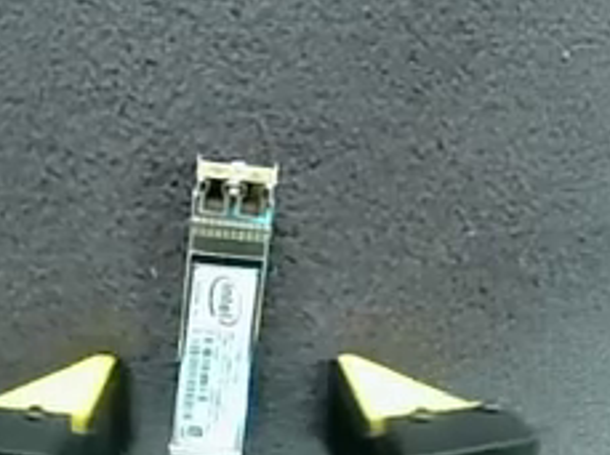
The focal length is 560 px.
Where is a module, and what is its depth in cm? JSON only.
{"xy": [233, 211], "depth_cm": 9.7}
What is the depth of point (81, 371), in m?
0.095
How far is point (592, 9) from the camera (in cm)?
10.8
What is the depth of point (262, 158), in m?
0.103
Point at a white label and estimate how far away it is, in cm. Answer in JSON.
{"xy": [209, 429], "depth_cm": 9.5}
